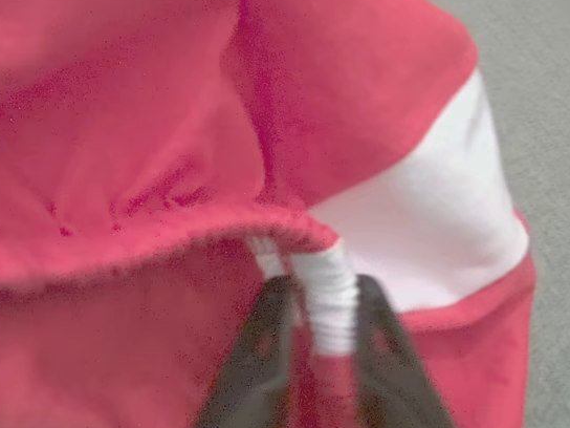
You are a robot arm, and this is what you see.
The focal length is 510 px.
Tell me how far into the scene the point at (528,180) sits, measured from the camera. It's 228 millimeters away.
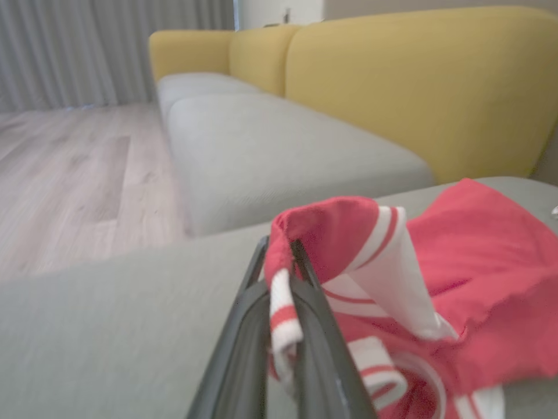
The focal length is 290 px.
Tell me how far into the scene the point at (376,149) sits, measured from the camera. It's 730 millimeters away.
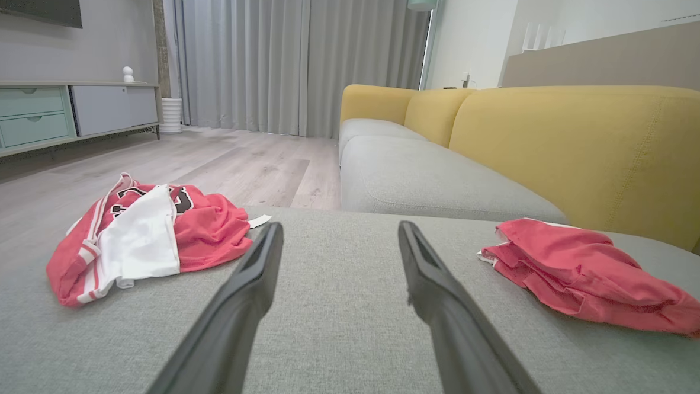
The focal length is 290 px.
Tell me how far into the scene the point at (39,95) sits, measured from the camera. It's 1485 millimeters away.
